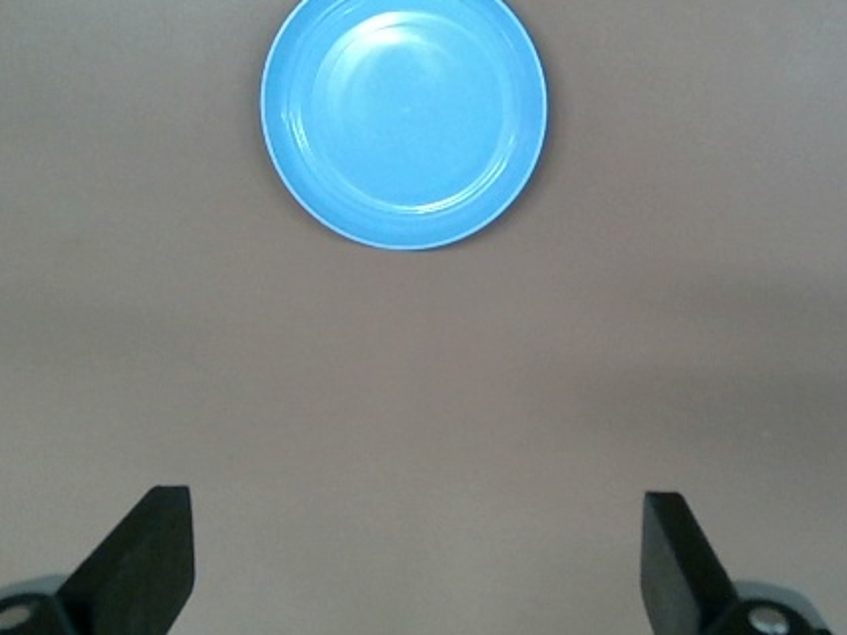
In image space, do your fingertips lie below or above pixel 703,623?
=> Above
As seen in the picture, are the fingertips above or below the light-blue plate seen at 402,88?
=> Below
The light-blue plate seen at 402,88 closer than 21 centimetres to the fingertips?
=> No
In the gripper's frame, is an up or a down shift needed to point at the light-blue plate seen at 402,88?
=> Up
